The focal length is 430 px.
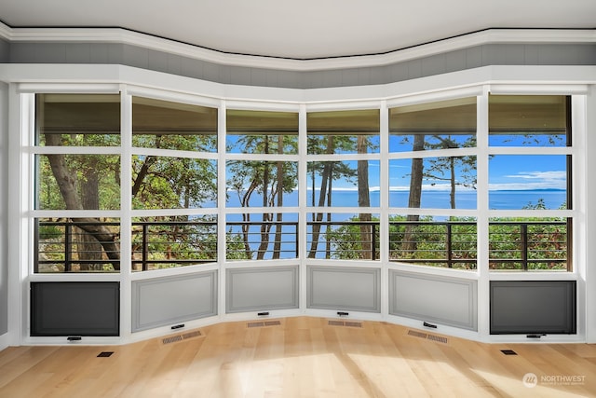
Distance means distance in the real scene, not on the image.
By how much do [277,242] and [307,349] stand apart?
4.78 ft

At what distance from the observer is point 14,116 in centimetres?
413

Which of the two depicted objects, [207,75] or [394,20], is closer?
[394,20]

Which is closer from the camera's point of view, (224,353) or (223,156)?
(224,353)

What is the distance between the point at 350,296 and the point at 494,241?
1.70m

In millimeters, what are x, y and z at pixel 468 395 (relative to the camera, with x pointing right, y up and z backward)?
(1209, -1390, -3043)

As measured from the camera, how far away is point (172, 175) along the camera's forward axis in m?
4.62

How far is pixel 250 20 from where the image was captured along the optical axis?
397 centimetres

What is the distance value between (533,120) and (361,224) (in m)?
2.09

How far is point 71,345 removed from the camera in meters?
4.14

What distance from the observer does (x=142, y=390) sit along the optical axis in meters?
3.16

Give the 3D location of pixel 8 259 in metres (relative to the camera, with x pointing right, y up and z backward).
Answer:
(-2.77, -0.58, -4.12)

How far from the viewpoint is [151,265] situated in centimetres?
445

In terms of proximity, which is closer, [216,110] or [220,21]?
[220,21]

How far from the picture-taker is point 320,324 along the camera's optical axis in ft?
15.6

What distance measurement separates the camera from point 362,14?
151 inches

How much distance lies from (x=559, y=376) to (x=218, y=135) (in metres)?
3.93

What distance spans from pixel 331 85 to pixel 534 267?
9.92 feet

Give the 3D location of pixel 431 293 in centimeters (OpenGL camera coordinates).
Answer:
(142, -100, -457)

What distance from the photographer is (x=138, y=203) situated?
4.36 metres

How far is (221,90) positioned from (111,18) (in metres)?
1.29
